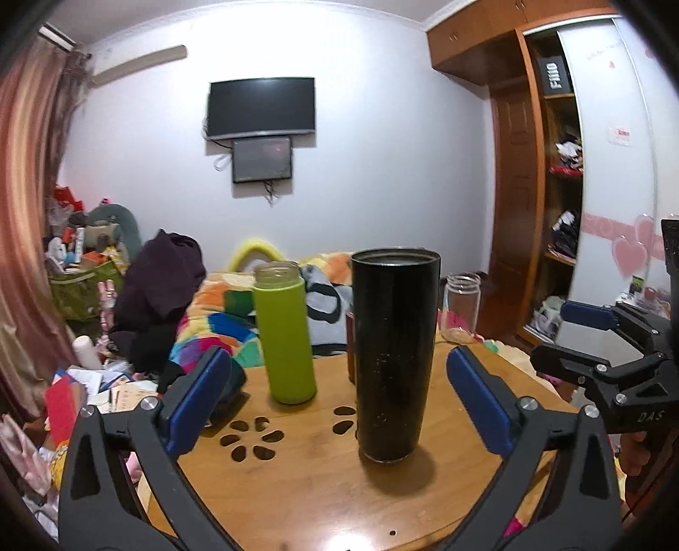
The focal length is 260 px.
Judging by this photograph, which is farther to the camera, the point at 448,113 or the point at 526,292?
the point at 448,113

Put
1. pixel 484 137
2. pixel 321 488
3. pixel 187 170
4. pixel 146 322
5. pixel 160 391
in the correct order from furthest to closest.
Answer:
1. pixel 484 137
2. pixel 187 170
3. pixel 146 322
4. pixel 160 391
5. pixel 321 488

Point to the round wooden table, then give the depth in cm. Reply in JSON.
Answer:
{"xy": [314, 479], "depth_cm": 19.8}

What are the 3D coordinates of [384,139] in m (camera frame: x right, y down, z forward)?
(0.340, -1.040, 1.789)

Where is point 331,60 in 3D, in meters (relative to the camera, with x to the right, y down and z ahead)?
(-0.065, -1.618, 1.474)

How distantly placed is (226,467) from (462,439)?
26.1 centimetres

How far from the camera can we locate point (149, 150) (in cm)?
131.0

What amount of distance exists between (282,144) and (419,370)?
5.623ft

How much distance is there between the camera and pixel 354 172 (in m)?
1.809

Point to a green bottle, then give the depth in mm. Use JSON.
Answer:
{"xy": [287, 332], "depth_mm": 292}

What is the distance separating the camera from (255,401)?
0.315 meters

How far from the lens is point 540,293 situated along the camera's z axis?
51.94 inches

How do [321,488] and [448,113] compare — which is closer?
[321,488]

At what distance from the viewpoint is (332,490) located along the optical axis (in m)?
0.185

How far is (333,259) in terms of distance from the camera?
1.130 meters

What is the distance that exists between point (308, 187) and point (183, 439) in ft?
5.983

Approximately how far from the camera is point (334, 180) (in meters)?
1.786

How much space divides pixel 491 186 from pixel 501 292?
107.1cm

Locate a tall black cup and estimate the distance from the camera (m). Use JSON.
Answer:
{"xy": [395, 351], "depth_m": 0.168}

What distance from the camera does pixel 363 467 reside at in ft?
0.691
